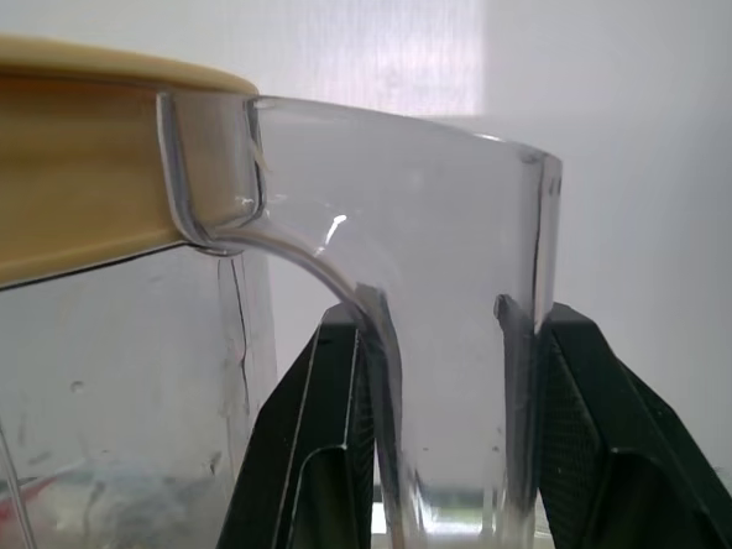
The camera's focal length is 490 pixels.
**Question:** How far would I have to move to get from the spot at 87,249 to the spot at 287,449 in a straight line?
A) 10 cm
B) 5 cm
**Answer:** B)

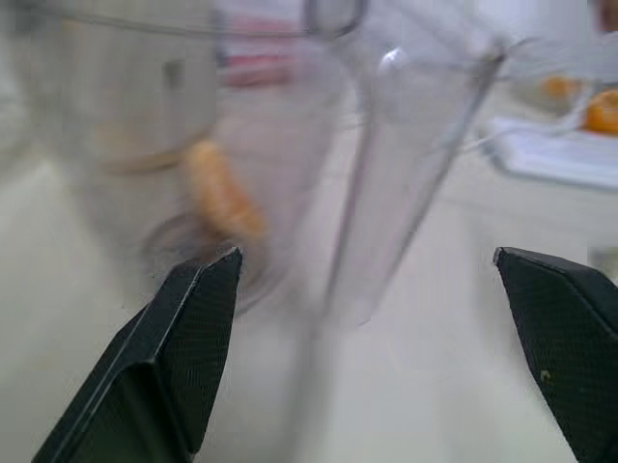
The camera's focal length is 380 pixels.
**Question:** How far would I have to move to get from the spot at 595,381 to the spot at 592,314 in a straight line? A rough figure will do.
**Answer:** 1 cm.

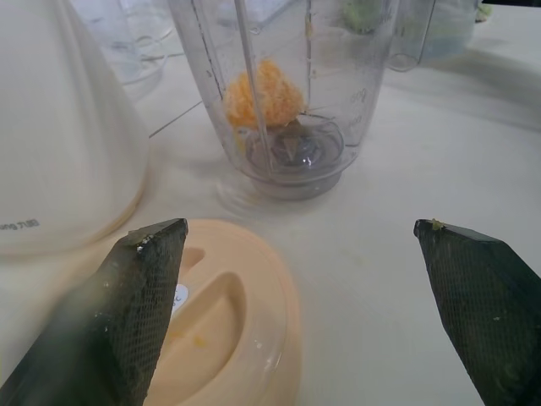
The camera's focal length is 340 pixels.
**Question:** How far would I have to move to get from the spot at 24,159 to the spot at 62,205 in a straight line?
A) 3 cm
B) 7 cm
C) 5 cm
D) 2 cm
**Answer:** A)

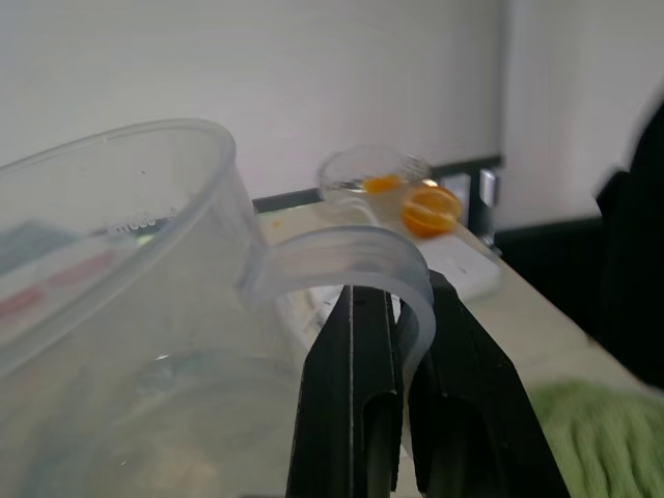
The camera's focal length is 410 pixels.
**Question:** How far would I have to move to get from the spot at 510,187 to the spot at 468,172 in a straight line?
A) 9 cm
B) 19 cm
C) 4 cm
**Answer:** A)

